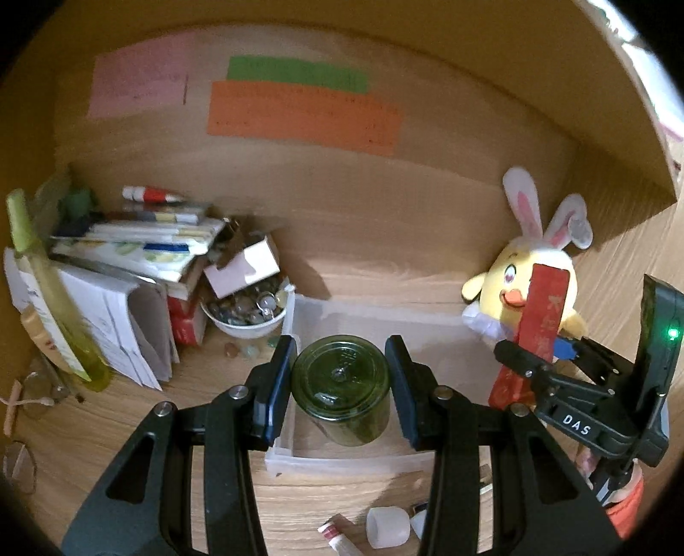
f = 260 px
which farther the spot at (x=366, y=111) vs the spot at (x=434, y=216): the spot at (x=434, y=216)
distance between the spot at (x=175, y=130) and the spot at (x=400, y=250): 32.3 centimetres
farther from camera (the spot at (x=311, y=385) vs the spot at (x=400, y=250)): the spot at (x=400, y=250)
